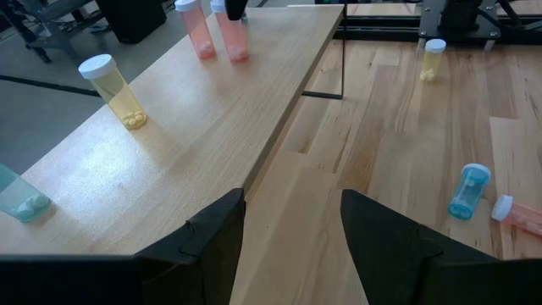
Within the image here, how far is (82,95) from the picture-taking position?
7.765 ft

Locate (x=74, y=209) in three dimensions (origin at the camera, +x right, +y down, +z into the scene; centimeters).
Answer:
(-14.5, 4.0, 19.8)

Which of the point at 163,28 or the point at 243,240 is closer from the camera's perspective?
the point at 243,240

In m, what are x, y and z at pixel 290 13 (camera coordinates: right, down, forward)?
(0.024, -0.187, 0.362)

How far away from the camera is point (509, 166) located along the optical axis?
320 mm

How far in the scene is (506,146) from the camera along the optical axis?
1.114 feet

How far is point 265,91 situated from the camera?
25.6 centimetres

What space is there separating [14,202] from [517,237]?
431 millimetres

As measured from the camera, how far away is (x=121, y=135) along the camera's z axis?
248 millimetres

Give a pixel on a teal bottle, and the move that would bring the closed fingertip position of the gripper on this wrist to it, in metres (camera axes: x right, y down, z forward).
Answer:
[18, 196], offset (-0.186, 0.010, 0.078)

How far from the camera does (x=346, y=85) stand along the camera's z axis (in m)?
0.475

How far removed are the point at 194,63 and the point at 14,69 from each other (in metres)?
3.965

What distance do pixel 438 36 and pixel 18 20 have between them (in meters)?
4.018

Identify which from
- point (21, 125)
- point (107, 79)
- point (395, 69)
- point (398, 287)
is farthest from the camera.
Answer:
point (21, 125)

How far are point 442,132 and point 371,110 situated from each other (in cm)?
10.2

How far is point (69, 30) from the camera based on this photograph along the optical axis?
113.89 inches

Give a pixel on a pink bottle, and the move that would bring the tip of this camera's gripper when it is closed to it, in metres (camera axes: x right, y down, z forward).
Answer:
(195, 27), offset (-0.095, -0.159, 0.190)

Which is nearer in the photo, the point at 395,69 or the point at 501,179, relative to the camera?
the point at 501,179

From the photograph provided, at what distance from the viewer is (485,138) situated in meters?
0.353

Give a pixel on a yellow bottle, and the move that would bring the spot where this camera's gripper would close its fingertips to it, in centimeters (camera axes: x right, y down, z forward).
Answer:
(114,90), offset (-14.2, -7.3, 11.7)
